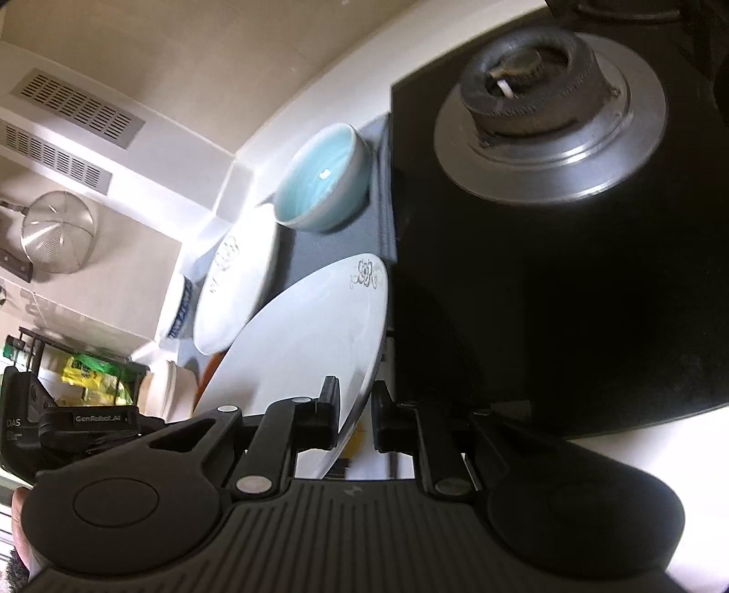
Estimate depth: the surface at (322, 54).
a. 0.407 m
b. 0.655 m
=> a. 0.407 m
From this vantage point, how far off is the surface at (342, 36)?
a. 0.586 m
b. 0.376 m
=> b. 0.376 m
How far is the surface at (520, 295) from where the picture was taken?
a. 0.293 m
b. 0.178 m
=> b. 0.178 m
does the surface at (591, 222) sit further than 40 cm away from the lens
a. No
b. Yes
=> a. No
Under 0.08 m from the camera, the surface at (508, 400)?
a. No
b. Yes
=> a. No
